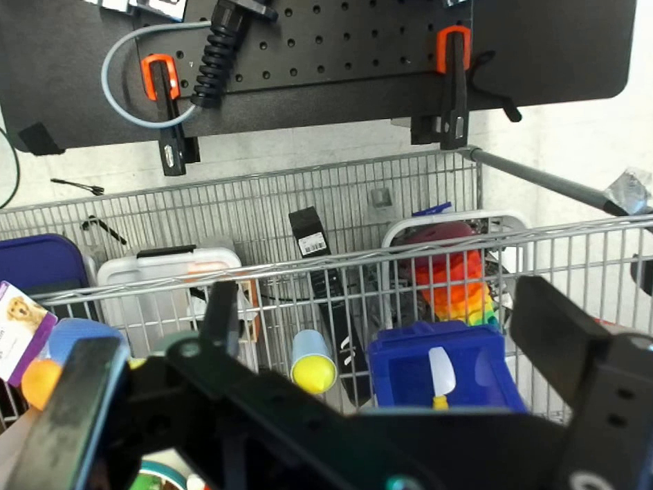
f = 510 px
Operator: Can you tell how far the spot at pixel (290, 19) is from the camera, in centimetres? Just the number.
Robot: 45.4
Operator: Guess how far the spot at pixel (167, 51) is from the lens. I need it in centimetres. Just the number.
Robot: 45.0
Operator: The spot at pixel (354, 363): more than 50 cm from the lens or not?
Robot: Yes.
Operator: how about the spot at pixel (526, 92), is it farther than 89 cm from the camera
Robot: No.
